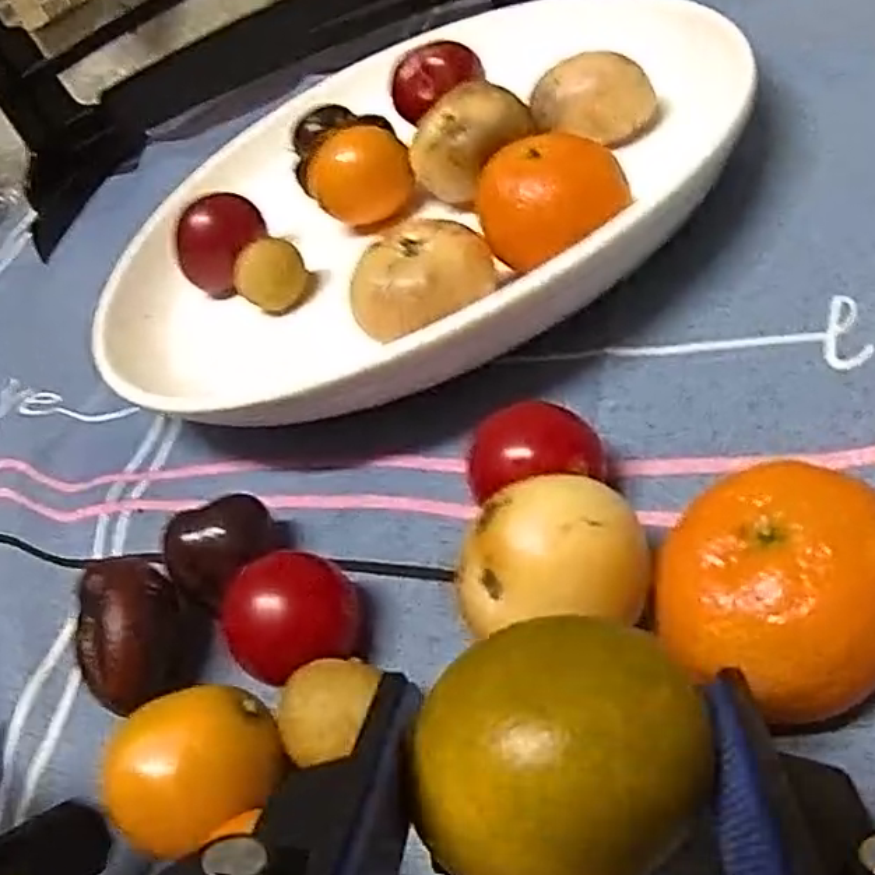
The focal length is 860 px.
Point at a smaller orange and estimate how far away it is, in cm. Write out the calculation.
Location: (551, 186)
Edge pixels: (481, 231), (611, 151)
Span in the image = √((611 - 481)² + (231 - 151)²) = 153 px
True span ≈ 4.2 cm
Distance = focal length · true span / span in the image = 860 · 4.2 / 153 = 23.6 cm
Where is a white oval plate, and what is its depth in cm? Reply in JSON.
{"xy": [178, 350], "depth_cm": 29.3}
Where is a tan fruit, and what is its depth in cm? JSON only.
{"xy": [559, 540], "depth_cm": 15.1}
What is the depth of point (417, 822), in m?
0.106
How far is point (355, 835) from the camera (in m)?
0.082
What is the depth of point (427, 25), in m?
0.481
